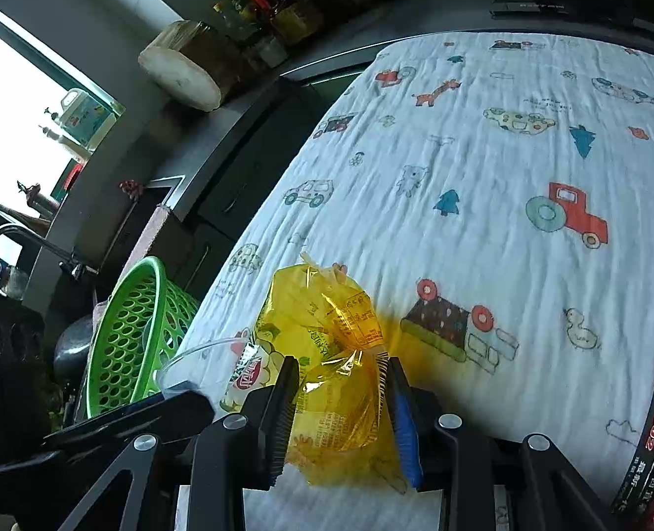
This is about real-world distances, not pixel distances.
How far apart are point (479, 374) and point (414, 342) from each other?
3.5 cm

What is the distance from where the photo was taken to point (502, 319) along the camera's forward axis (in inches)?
4.47

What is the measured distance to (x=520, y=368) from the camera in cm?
9.9

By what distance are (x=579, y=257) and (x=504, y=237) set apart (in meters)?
0.04

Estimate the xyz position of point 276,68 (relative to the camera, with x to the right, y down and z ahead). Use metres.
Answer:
(-0.125, -0.481, 0.621)

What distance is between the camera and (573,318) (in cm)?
9.4

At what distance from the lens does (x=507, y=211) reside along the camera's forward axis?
0.441ft

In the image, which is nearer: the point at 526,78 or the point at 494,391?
the point at 494,391

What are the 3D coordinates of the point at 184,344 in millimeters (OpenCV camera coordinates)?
(-128, 68, 245)

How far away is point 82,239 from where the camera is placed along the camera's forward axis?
744 millimetres

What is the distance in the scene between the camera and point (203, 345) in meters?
0.22

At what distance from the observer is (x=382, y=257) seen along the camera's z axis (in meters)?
0.17

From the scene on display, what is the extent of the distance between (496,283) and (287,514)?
0.16 metres

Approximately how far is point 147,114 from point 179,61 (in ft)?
1.13

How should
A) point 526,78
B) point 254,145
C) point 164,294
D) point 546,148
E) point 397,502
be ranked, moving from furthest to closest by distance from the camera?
point 254,145, point 164,294, point 526,78, point 546,148, point 397,502

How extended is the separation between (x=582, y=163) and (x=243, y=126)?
0.57m

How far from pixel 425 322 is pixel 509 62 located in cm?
24.4

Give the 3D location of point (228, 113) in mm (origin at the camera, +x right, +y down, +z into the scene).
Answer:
(-231, -359, 624)

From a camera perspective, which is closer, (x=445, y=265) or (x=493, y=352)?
(x=493, y=352)

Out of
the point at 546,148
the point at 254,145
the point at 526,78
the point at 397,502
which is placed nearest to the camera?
the point at 397,502

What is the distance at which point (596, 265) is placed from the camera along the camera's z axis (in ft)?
0.31

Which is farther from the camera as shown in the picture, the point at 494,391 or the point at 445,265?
the point at 445,265

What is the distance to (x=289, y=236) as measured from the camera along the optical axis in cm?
22.3
